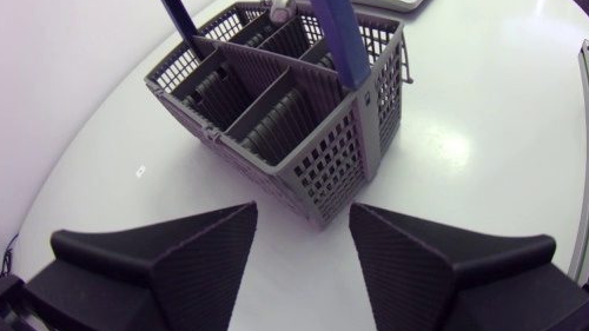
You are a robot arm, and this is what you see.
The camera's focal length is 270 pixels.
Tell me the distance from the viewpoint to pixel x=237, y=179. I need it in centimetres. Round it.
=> About 29 centimetres
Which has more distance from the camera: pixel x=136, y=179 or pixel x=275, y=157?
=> Pixel x=136, y=179
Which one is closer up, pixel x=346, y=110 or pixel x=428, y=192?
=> Pixel x=346, y=110
